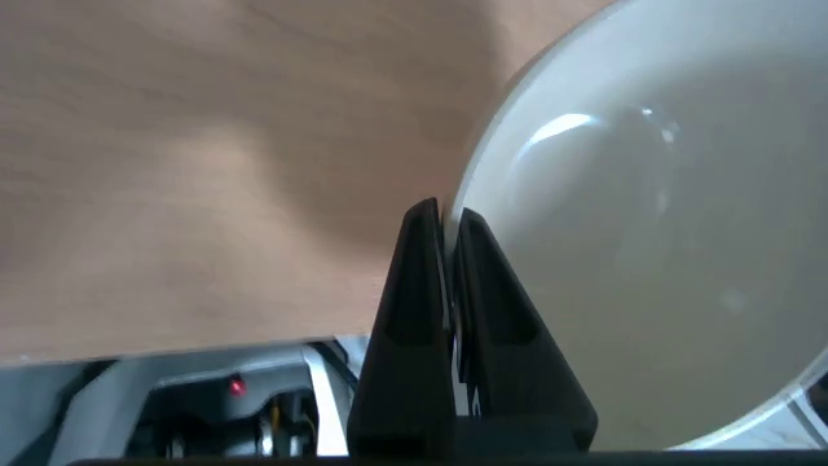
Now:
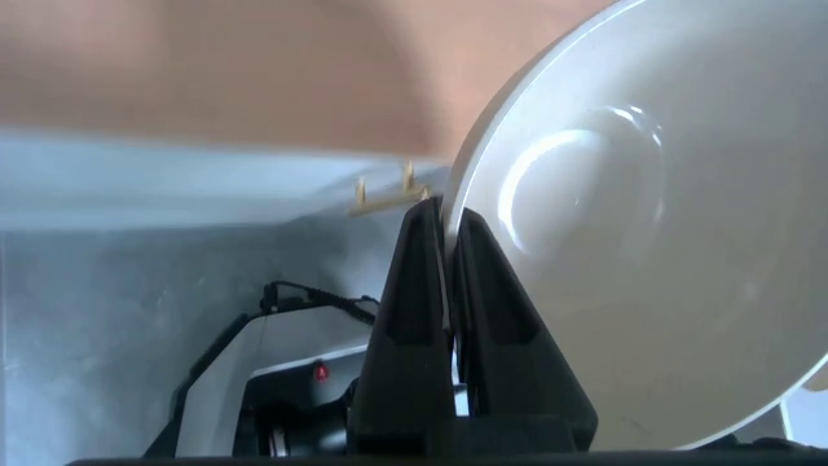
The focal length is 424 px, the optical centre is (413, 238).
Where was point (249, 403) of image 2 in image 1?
[150, 412]
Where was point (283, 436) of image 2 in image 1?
[183, 448]
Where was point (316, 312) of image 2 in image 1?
hidden
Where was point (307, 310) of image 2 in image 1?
hidden
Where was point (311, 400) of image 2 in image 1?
[221, 414]
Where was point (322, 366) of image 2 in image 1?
[239, 380]
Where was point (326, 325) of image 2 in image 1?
hidden
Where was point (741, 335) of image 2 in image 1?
out of view
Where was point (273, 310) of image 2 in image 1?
hidden
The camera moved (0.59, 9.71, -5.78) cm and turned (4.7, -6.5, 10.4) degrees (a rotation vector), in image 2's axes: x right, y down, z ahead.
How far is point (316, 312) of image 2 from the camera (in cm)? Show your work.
In image 1: hidden, so can't triangulate
Estimated depth: about 74.4 cm
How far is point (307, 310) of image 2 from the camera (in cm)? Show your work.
In image 1: hidden, so can't triangulate
Estimated depth: about 73.8 cm
